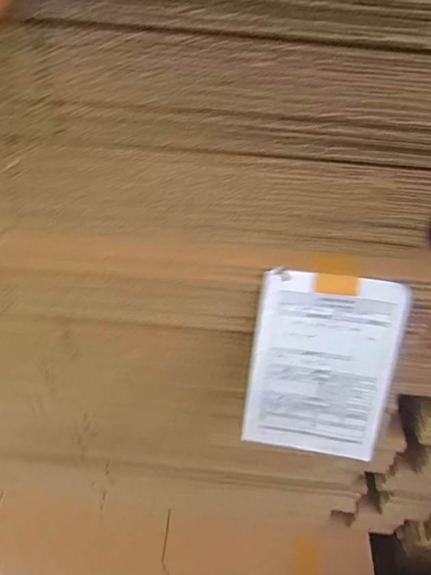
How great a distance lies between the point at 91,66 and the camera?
36.0cm

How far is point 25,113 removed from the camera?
1.283 ft

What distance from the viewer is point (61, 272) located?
0.48 m

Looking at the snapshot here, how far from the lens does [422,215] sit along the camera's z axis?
448 millimetres

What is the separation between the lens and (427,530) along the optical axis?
0.90 metres

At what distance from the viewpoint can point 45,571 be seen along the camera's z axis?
3.613ft

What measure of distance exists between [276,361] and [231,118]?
0.834ft

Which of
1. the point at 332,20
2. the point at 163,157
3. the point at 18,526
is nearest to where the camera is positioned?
the point at 332,20

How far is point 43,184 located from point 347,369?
14.54 inches

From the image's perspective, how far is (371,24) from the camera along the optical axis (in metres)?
0.33

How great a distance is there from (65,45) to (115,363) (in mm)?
372

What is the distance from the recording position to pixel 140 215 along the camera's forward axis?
1.454 feet

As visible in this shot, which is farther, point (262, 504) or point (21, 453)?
point (262, 504)

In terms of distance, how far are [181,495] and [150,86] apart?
83.9 centimetres

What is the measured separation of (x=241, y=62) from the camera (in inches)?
13.91

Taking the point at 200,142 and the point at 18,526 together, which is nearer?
the point at 200,142

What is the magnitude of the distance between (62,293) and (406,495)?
28.42 inches

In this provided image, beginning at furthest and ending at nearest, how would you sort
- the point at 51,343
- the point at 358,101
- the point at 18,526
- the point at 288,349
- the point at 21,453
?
the point at 18,526 > the point at 21,453 > the point at 51,343 > the point at 288,349 > the point at 358,101

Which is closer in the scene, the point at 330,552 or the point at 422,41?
the point at 422,41

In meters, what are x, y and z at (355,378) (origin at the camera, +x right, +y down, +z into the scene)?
(0.152, 0.099, 0.483)

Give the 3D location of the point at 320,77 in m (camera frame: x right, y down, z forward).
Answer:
(0.085, -0.171, 0.360)

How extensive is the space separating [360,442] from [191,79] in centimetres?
41.9

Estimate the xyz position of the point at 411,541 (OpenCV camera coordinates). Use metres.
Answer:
(0.428, 0.553, 0.968)
